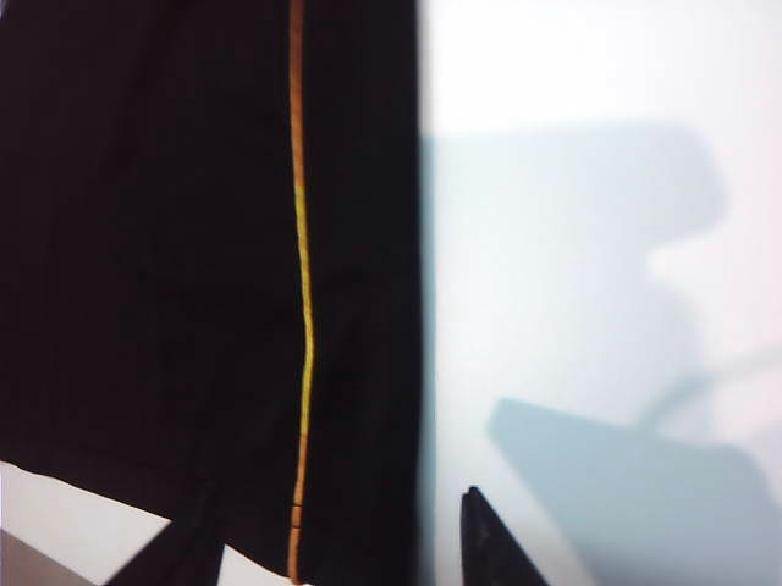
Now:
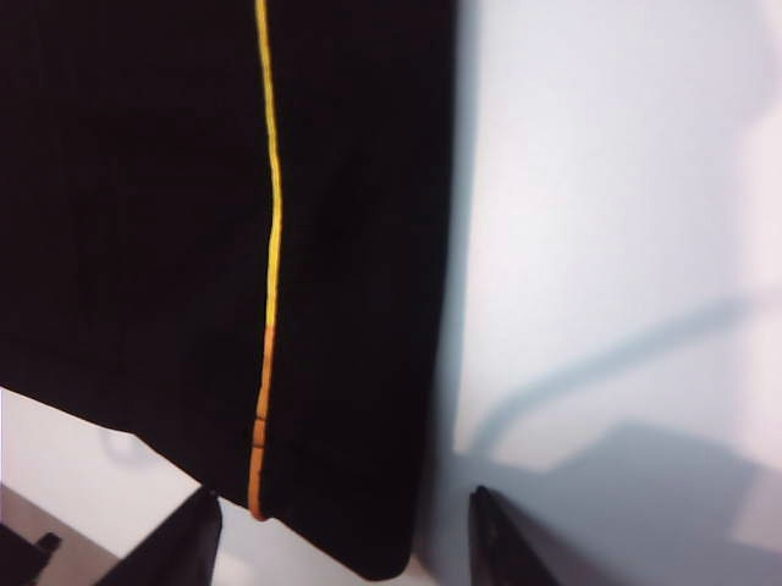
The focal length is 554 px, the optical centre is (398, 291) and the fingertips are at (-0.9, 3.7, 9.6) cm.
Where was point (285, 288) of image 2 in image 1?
[314, 408]
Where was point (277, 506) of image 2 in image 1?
[310, 572]
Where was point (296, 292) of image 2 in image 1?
[321, 411]
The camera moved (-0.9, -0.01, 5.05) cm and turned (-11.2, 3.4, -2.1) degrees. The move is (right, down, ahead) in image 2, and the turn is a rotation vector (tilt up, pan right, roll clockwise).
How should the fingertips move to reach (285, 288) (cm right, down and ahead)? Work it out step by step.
Match in image 1: (314, 408)
Lens distortion: small
Corrected for the turn = (314, 408) rotated by (11.2, -3.4, 2.1) degrees = (280, 295)
Parallax in y = 295 - 288 = 7 px, too small to triangulate
Estimated depth ≈ 11.8 cm
Right of the camera = (x - centre x) · depth / focal length = (285 - 398) · 11.8 / 554 = -2.4 cm
Down from the camera = (y - centre y) · depth / focal length = (288 - 291) · 11.8 / 554 = -0.1 cm
From the fingertips = (right, down, depth) - fingertips = (-2.4, -0.1, 11.8) - (-0.9, 3.7, 9.6) = (-1.5, -3.8, 2.2) cm
Would the fingertips close on that exact spot? no
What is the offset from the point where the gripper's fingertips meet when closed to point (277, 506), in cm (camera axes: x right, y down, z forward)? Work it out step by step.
Match in image 1: (310, 572)
Lens distortion: small
Corrected for the turn = (310, 572) rotated by (11.2, -3.4, 2.1) degrees = (276, 445)
Parallax in y = 445 - 506 = -61 px
Pixels from centre = 445 - 291 = 154 px
Depth = (focal length · move down - pixels from centre · move ahead) / parallax = (554 · (-0.01) - 154 · 5.05) / (-61) = (-5.54 - 777.7) / (-61) = -783.24 / (-61) = 12.8 cm
Right of the camera = (x - centre x) · depth / focal length = (277 - 398) · 12.8 / 554 = -2.8 cm
Down from the camera = (y - centre y) · depth / focal length = (506 - 291) · 12.8 / 554 = 5.0 cm
From the fingertips = (right, down, depth) - fingertips = (-2.8, 5.0, 12.8) - (-0.9, 3.7, 9.6) = (-1.9, 1.3, 3.2) cm
Would the fingertips close on that exact spot? no
